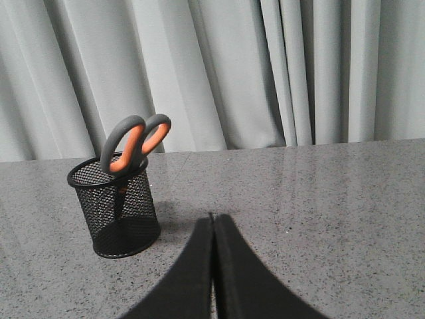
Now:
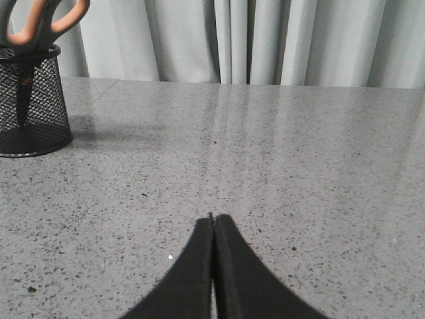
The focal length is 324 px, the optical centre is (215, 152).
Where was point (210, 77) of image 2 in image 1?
[274, 139]
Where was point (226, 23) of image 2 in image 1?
[286, 91]
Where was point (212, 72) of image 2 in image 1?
[277, 134]
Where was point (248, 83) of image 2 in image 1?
[313, 143]
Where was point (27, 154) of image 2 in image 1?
[126, 254]
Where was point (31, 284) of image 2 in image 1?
out of view
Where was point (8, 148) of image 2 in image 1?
[110, 248]
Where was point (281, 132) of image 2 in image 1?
[357, 209]
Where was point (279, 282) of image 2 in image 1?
on the gripper
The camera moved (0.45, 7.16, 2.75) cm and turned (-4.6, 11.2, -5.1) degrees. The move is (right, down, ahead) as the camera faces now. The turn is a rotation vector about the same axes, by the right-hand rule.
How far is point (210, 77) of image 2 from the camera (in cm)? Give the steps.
In image 1: (274, 139)
Lens distortion: small
Corrected for the turn = (274, 139) rotated by (4.6, -11.2, 5.1) degrees = (212, 116)
Shift in y = 116 - 77 = 39 px
Pixels from centre = 116 - 152 = -36 px
Depth = (focal length * move down - pixels from centre * move ahead) / shift = (324 * 7.16 - (-36) * 2.75) / 39 = (2319.84 - (-99)) / 39 = 2418.84 / 39 = 62.0 cm
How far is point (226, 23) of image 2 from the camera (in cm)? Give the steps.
In image 1: (286, 91)
Lens distortion: small
Corrected for the turn = (286, 91) rotated by (4.6, -11.2, 5.1) degrees = (228, 69)
Shift in y = 69 - 23 = 46 px
Pixels from centre = 69 - 152 = -83 px
Depth = (focal length * move down - pixels from centre * move ahead) / shift = (324 * 7.16 - (-83) * 2.75) / 46 = (2319.84 - (-228.25)) / 46 = 2548.09 / 46 = 55.4 cm
